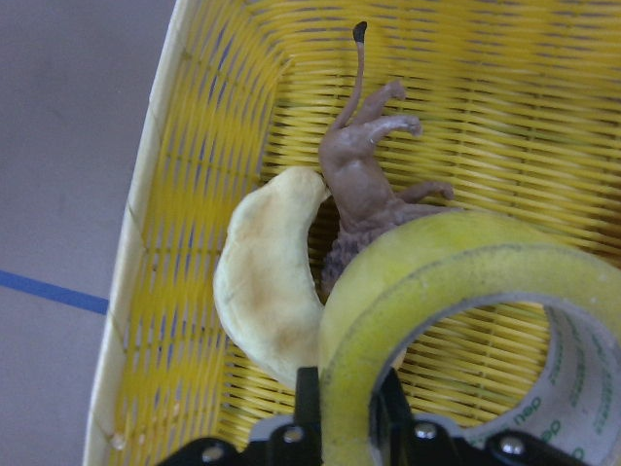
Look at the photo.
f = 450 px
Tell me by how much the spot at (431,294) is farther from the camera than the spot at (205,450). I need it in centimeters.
2.0

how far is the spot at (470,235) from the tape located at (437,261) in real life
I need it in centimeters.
1.6

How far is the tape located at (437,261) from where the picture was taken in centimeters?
12.5

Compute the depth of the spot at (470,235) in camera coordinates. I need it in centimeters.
13.3

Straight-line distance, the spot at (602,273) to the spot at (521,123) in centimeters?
11.9

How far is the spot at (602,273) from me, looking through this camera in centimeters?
12.5

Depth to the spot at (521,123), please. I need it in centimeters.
22.2

